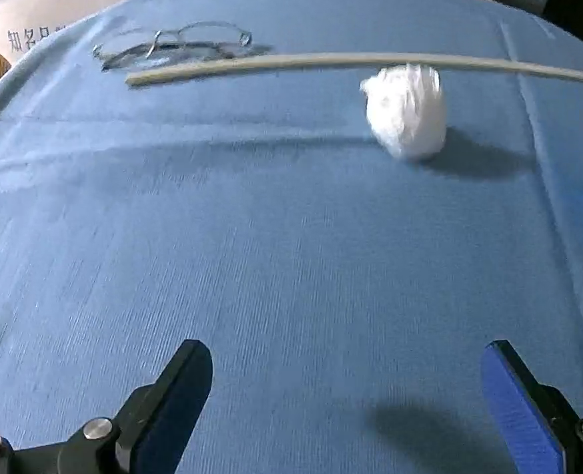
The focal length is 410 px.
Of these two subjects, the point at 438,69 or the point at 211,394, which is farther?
the point at 438,69

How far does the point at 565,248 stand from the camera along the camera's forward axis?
20.0cm

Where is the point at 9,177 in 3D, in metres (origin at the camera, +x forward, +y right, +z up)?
(0.212, -0.179, 0.036)

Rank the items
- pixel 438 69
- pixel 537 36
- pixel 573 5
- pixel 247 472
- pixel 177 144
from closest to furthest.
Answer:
pixel 247 472, pixel 177 144, pixel 438 69, pixel 537 36, pixel 573 5

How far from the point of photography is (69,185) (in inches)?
8.22

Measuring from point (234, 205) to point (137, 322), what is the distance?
0.076 m

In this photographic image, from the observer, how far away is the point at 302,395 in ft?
0.493

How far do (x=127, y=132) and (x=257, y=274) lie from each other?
13.2 centimetres

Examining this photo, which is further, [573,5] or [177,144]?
[573,5]

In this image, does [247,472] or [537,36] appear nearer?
[247,472]

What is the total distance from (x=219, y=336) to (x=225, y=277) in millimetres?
29

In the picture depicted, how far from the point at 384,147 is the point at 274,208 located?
82 mm

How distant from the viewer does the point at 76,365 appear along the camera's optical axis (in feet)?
0.495

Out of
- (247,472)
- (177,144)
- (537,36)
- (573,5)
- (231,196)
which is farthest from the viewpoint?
(573,5)

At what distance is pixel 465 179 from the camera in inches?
8.91

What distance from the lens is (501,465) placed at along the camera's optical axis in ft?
0.432

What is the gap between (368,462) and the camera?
135mm

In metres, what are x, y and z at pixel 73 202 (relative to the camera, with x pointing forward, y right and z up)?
(0.202, -0.121, 0.018)

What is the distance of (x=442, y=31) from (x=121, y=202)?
347 mm

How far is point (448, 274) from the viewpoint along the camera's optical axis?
18.6 cm

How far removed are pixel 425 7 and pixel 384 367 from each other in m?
0.416

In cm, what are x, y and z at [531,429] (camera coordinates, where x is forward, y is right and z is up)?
(6.7, 4.8, -4.0)

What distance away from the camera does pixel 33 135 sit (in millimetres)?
236
